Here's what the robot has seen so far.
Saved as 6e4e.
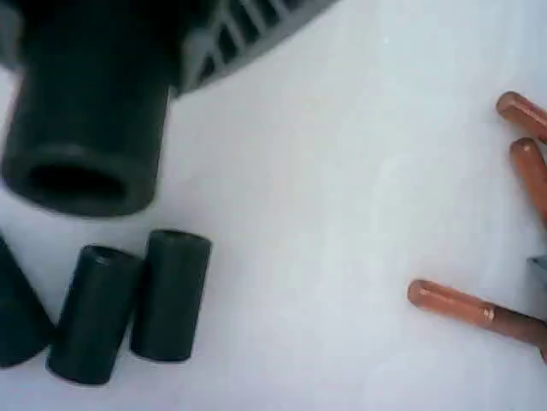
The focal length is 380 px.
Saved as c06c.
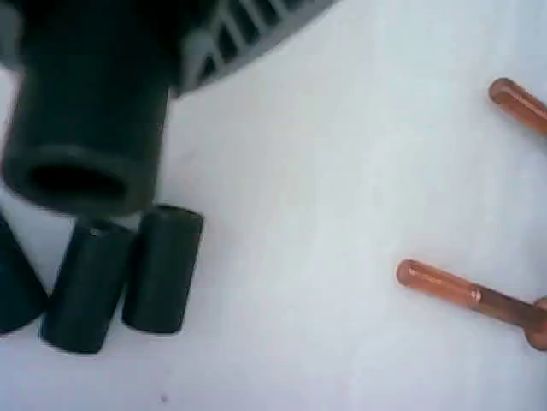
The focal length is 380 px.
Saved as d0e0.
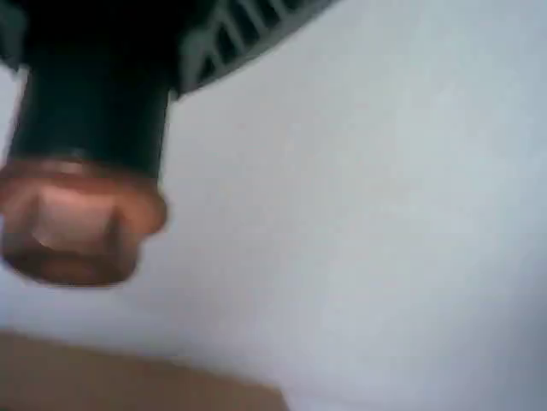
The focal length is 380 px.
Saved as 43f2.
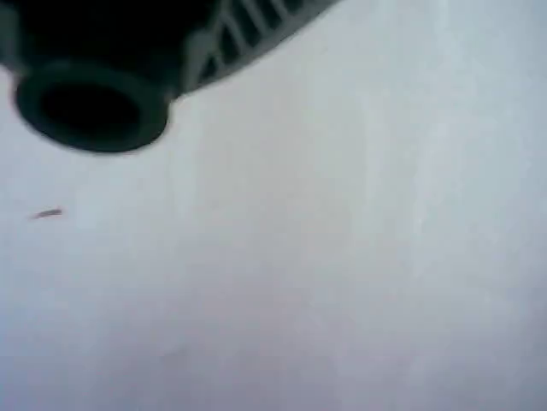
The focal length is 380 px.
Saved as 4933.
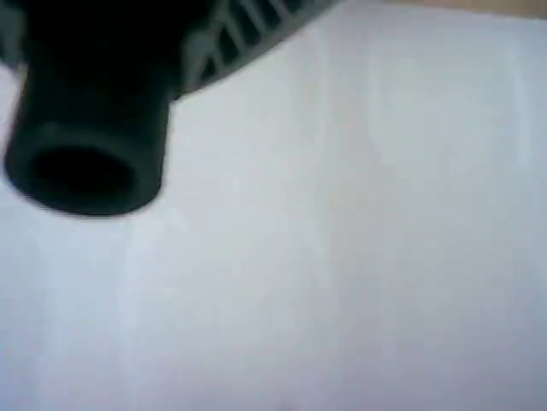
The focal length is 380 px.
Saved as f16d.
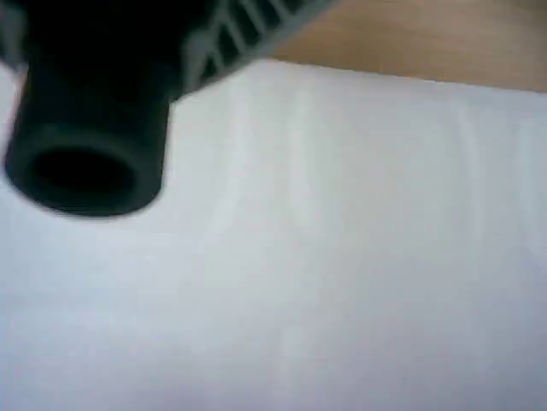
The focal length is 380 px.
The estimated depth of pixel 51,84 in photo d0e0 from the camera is 6.9 centimetres.
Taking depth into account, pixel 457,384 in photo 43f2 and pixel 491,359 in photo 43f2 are 2.5 centimetres apart.
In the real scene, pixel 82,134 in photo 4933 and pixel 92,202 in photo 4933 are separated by 1.7 centimetres, point to point.
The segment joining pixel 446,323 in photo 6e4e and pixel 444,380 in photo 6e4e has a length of 2.8 centimetres.
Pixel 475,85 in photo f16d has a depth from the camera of 19.5 centimetres.
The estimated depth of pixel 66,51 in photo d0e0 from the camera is 7.0 centimetres.
